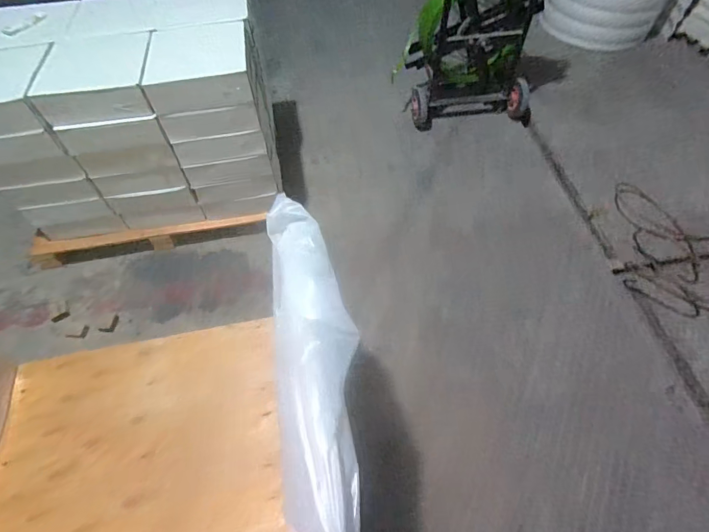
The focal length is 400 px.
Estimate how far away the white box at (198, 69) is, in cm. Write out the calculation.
Endpoints: (142, 83), (252, 69)
Physical size ≈ 37.1 cm
Size in pixels = √((252 - 142)² + (83 - 69)²) = 111 px
Depth = focal length × physical size / size in pixels = 400 × 37.1 / 111 = 133.7 cm
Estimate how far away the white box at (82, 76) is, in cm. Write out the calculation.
Endpoints: (27, 95), (144, 95)
Physical size ≈ 38.1 cm
Size in pixels = 144 - 27 = 117 px
Depth = focal length × physical size / size in pixels = 400 × 38.1 / 117 = 130.3 cm
